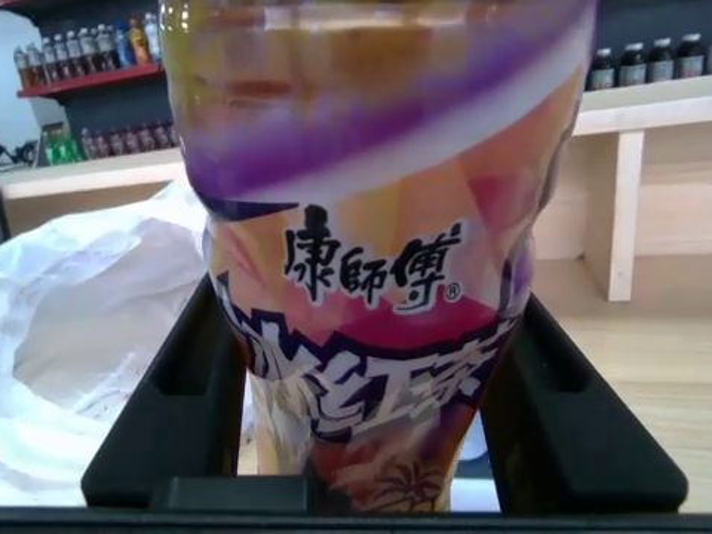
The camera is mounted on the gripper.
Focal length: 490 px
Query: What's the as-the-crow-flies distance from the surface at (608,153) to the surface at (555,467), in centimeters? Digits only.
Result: 45
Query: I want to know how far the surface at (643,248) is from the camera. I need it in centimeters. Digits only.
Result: 55
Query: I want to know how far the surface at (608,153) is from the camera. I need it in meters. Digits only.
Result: 0.46
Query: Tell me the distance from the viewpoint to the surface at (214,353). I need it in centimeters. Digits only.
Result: 9
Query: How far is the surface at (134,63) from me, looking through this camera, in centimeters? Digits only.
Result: 183
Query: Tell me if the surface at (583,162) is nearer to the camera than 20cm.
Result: no
